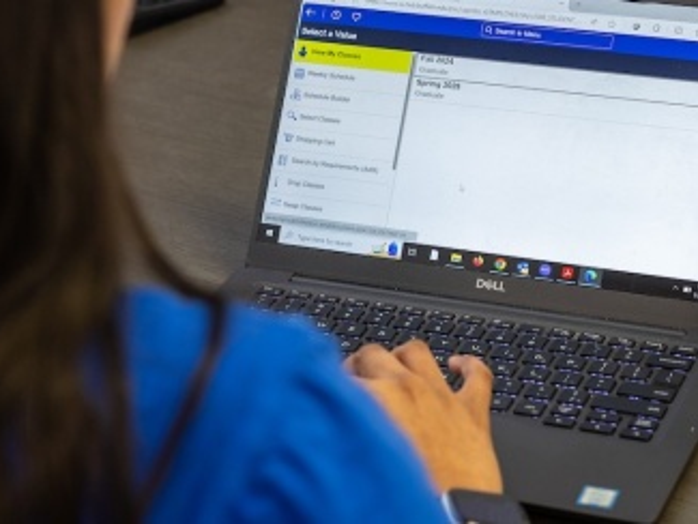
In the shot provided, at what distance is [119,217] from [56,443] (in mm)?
83

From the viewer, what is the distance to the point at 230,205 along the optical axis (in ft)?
5.39

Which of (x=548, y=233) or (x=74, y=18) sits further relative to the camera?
(x=548, y=233)

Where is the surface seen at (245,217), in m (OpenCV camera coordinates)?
(-0.08, -0.04, 1.63)

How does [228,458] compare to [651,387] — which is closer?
[228,458]

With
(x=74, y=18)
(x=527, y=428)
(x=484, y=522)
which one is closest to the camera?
(x=74, y=18)

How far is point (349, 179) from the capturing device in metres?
1.46

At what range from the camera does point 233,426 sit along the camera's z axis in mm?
713

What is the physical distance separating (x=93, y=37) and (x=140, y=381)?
0.41 ft

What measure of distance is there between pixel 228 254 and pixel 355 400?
82 centimetres

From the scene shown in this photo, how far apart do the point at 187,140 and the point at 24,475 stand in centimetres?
107

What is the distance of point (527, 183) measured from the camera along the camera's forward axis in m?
1.44

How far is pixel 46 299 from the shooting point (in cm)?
70

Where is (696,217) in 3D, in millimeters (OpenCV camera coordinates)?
(247, -31, 1402)

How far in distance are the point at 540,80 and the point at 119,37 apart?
2.36ft

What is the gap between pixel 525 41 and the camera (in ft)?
4.77

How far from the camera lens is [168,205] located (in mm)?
1641

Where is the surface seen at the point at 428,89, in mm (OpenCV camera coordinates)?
(59, -128, 1463)

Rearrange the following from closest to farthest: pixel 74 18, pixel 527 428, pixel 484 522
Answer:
pixel 74 18
pixel 484 522
pixel 527 428

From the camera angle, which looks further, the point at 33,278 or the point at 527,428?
the point at 527,428

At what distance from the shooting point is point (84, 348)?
2.34ft

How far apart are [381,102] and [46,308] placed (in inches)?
31.2

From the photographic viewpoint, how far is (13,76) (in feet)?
2.24
